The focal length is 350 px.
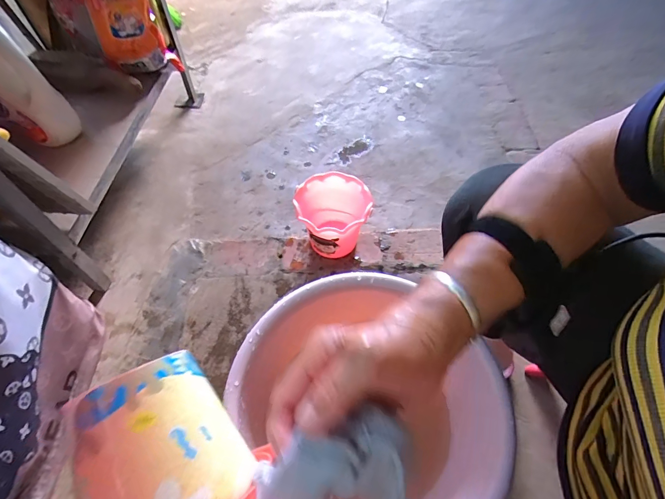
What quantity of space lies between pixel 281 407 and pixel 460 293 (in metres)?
0.141

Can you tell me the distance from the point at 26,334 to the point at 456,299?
0.624 metres

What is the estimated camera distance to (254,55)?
1484mm

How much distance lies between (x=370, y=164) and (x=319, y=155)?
0.159 metres

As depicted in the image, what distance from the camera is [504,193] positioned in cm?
27.9

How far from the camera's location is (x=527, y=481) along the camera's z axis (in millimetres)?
608

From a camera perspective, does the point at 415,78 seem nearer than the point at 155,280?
No

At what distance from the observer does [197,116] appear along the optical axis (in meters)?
1.201

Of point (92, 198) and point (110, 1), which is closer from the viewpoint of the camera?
point (92, 198)

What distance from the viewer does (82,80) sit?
1.088 m

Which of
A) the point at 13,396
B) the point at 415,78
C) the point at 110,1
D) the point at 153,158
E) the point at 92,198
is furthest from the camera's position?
the point at 415,78

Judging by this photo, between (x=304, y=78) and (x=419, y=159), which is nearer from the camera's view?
(x=419, y=159)

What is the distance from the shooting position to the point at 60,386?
59.7 cm

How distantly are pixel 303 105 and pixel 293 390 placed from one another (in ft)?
3.828

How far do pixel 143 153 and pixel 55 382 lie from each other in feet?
2.335

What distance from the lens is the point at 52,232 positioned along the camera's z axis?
63.7 centimetres

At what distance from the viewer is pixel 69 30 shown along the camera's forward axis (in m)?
0.912

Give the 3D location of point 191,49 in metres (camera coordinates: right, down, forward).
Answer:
(-0.575, -0.817, 1.440)

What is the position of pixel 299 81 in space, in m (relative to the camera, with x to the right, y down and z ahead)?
(-0.124, -0.637, 1.337)

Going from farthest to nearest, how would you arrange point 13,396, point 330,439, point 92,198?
1. point 92,198
2. point 13,396
3. point 330,439

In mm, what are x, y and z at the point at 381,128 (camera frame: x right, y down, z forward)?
(158, -392, 1145)

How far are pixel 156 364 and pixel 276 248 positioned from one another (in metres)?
0.598

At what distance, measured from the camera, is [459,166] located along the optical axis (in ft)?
3.416
